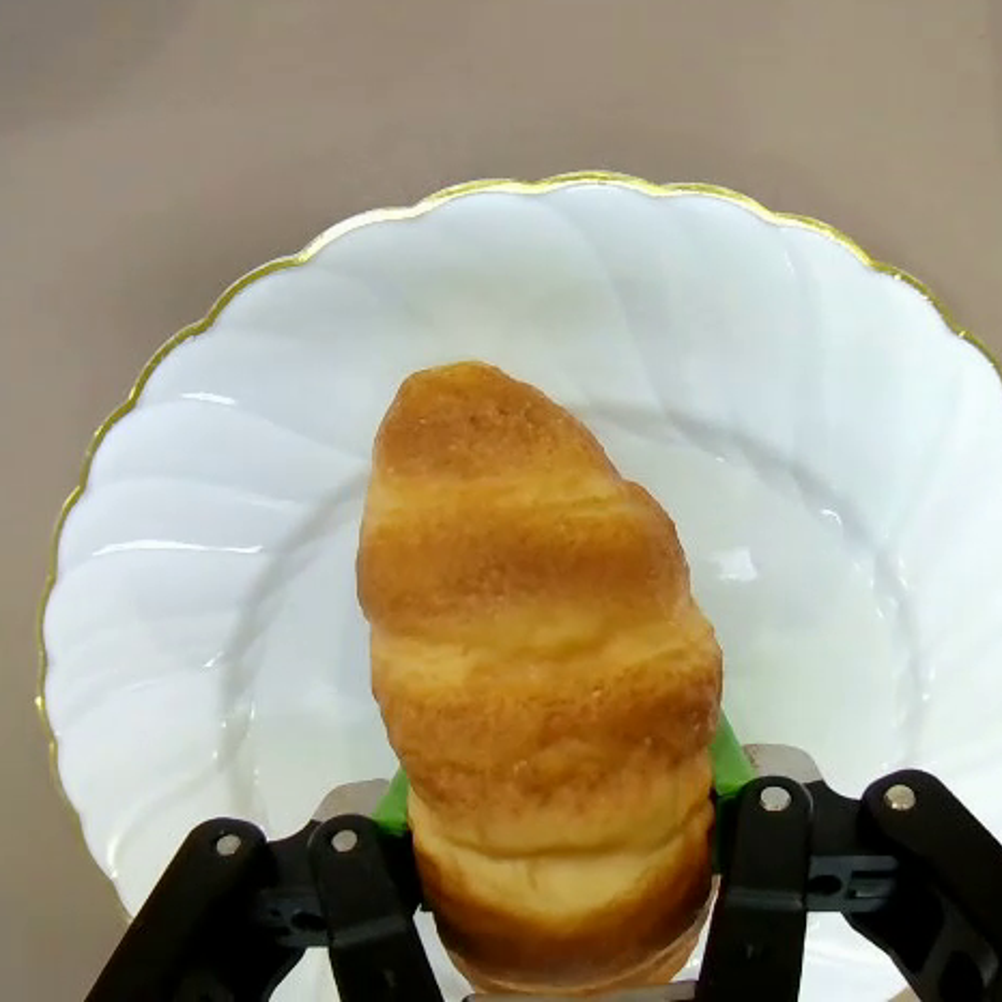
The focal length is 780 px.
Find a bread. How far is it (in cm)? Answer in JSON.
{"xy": [545, 656], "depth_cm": 10.2}
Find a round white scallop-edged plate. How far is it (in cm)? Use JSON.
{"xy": [841, 459], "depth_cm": 13.1}
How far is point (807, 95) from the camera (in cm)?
12.7
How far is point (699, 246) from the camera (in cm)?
12.0
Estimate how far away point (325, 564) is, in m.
0.139
